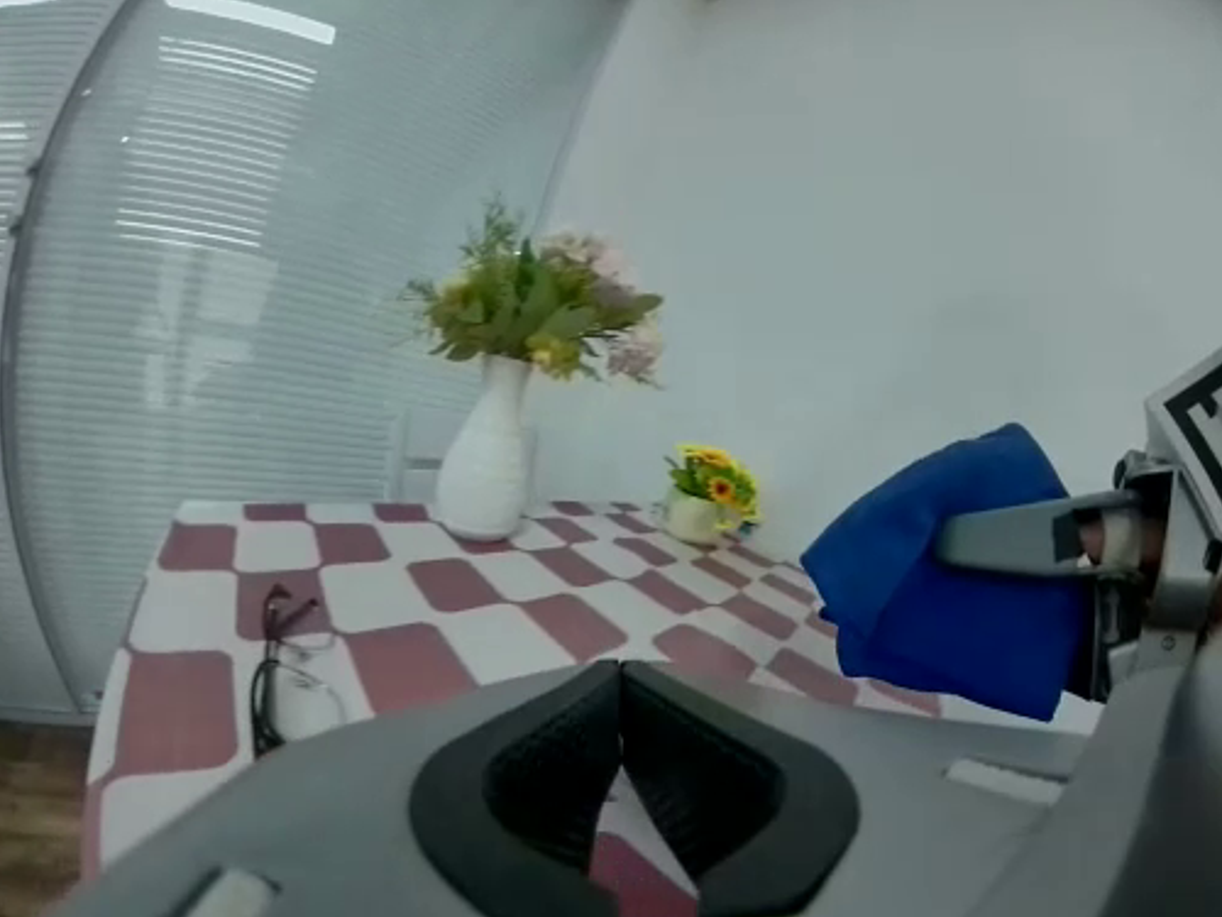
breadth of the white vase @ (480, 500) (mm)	81
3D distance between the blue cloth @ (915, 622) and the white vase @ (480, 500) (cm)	37.8
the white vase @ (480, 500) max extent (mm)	157
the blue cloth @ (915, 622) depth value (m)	0.160
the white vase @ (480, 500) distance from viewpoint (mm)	376
